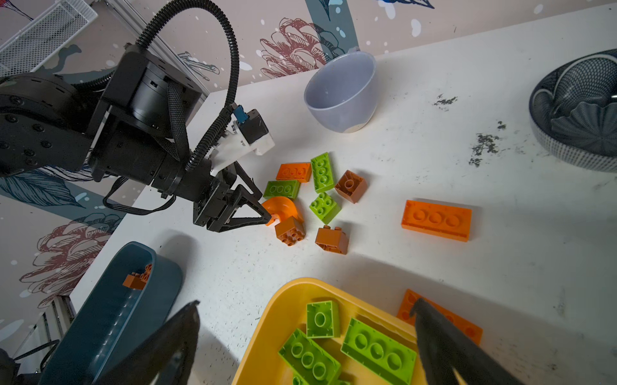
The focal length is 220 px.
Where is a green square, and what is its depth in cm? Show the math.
Position in the image: (322, 312)
Opposite edges: (307, 320), (338, 319)
Span in the image = sqrt((338 - 307)^2 + (320 - 319)^2) = 31 px
Actual span ≈ 3.5 cm
Distance = focal length * actual span / span in the image = 220 * 3.5 / 31 = 24.8 cm
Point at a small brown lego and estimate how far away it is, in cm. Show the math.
Position in the image: (333, 241)
Opposite edges: (317, 235), (348, 242)
Span in the image = sqrt((348 - 317)^2 + (242 - 235)^2) = 32 px
Actual span ≈ 4.0 cm
Distance = focal length * actual span / span in the image = 220 * 4.0 / 32 = 27.5 cm
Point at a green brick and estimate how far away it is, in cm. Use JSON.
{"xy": [386, 357], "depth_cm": 19.9}
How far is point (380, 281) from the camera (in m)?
0.24
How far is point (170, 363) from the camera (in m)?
0.08
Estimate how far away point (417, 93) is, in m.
0.35
